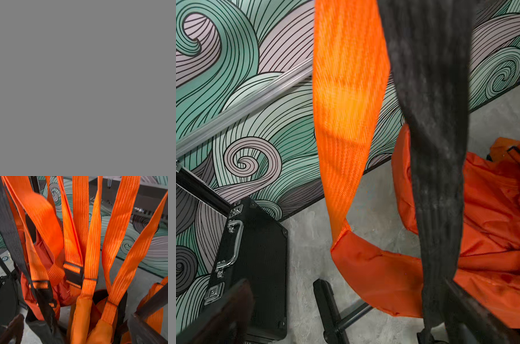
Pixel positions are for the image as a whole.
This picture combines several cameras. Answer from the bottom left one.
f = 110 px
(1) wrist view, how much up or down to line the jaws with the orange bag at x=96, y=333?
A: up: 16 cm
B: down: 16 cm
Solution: B: down: 16 cm
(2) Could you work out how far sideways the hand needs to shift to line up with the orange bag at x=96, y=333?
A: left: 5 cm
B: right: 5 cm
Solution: B: right: 5 cm
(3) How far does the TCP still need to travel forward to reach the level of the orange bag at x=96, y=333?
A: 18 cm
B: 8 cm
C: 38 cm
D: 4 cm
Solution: B: 8 cm
